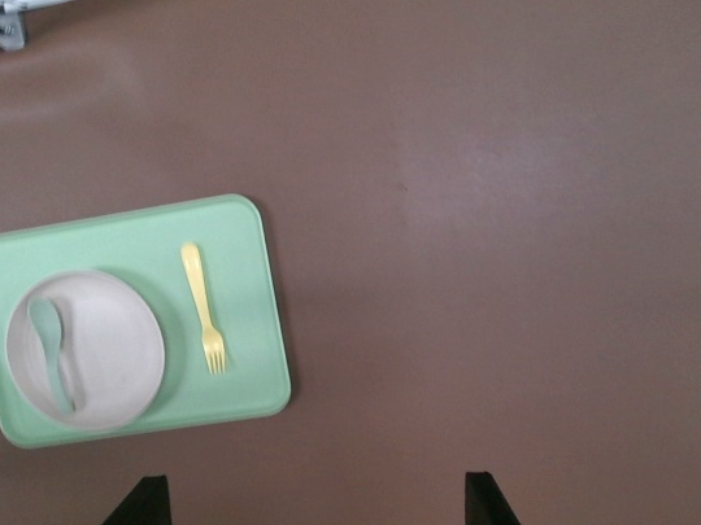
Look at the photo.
the plate @ (112,340) width estimate ... 7.5 in.
the rectangular light green tray depth estimate ... 23.6 in.
